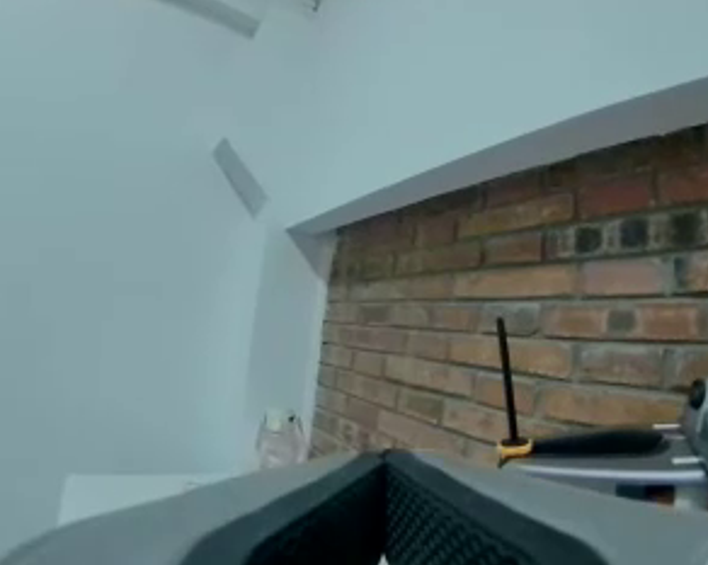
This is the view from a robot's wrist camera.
- more distant of point (561, 280) / point (389, 13): point (389, 13)
- z offset point (246, 207) from point (537, 13): 0.69 meters
- point (76, 498)/point (672, 107) farther from lens: point (76, 498)
- distance camera to point (219, 253): 1.06 meters
